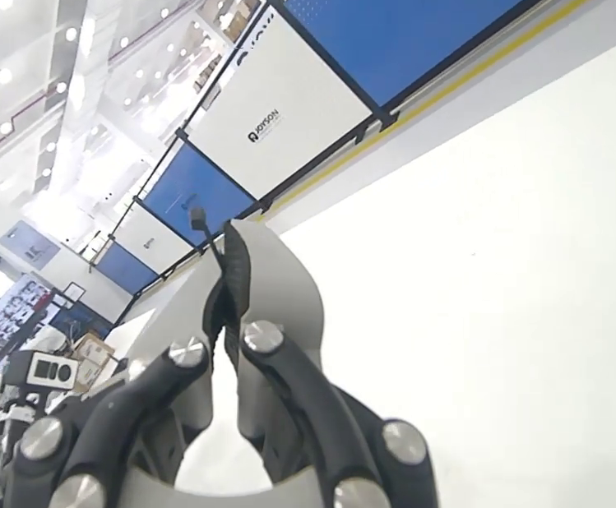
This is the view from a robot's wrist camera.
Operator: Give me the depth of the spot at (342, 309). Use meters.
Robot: 0.44 m
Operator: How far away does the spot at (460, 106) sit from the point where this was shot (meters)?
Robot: 1.87 m
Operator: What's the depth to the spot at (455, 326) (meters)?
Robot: 0.32 m
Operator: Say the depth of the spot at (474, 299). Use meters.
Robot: 0.32 m
